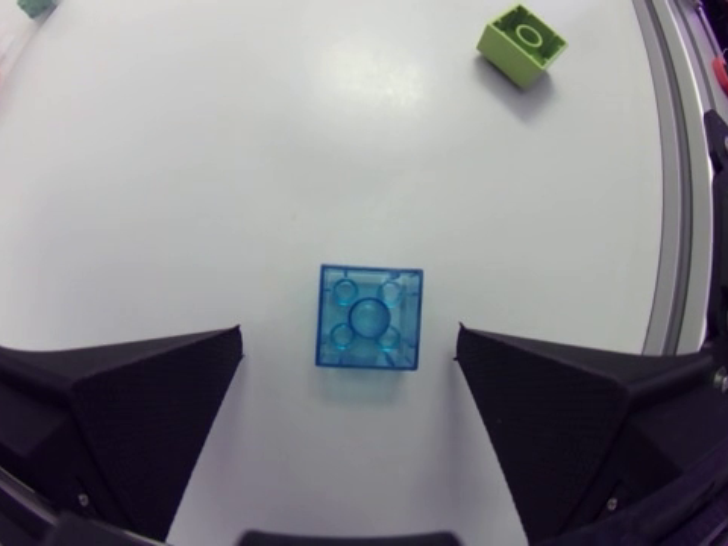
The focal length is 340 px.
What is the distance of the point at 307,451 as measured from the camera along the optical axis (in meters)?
0.12

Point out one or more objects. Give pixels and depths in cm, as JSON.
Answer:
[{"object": "table", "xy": [257, 167], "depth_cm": 12.7}, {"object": "lime-green brick", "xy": [519, 43], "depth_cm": 11.7}]

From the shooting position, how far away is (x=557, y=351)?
6.6cm

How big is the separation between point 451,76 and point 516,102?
1.30 inches

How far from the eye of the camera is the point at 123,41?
12.9 cm

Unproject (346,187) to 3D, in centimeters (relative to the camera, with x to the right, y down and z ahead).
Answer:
(-0.7, -3.3, 12.8)

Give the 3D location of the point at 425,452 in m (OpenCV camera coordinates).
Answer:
(0.025, 0.072, 0.123)

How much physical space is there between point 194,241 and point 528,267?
0.442 feet

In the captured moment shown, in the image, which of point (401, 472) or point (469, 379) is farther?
point (401, 472)

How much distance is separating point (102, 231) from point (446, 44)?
18.4 cm

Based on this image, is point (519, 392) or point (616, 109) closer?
point (519, 392)

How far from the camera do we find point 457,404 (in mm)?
125

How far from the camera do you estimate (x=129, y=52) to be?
0.13 meters

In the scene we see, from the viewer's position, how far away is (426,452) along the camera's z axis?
4.86 inches

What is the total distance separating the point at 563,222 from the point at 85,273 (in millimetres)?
217

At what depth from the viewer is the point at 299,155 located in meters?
0.13

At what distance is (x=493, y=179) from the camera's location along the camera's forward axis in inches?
5.15

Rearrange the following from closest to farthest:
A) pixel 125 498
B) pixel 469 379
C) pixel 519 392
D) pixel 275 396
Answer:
pixel 125 498
pixel 519 392
pixel 469 379
pixel 275 396
